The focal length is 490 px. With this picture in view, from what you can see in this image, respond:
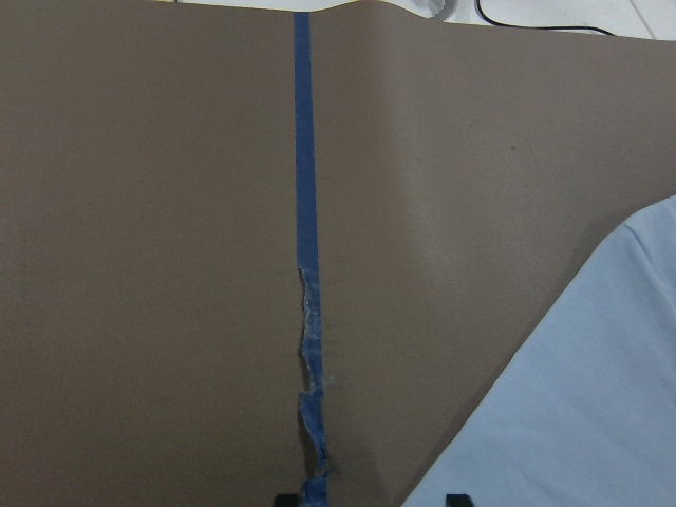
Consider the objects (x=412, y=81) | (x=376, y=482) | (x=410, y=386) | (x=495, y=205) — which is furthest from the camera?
(x=412, y=81)

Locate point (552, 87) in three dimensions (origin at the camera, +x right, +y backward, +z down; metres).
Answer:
(0.139, -0.317, -0.110)

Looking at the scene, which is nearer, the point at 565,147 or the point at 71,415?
the point at 71,415

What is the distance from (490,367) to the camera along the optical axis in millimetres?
212

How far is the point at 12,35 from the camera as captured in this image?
11.25 inches

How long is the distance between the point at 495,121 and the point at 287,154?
5.04 inches

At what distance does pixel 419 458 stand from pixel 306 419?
0.150 ft

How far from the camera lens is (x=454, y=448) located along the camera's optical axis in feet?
0.626

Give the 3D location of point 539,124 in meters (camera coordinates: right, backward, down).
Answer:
(0.121, -0.297, -0.080)

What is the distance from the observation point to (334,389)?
19.9 centimetres

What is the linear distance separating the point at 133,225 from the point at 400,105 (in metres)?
0.164

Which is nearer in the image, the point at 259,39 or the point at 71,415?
the point at 71,415

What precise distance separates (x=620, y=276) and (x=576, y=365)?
0.184 ft

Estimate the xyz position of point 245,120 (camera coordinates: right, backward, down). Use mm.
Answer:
(-51, -271, -75)

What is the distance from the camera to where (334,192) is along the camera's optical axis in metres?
0.252

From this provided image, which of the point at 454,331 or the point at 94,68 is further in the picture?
the point at 94,68

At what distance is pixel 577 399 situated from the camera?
20.7 cm

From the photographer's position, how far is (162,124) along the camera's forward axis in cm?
26.4

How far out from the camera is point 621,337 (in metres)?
0.224

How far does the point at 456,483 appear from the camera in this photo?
7.26 inches

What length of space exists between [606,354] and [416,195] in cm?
11.5

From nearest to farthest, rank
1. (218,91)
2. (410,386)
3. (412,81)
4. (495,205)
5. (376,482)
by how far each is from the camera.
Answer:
(376,482) → (410,386) → (495,205) → (218,91) → (412,81)

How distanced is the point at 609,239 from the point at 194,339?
0.205m
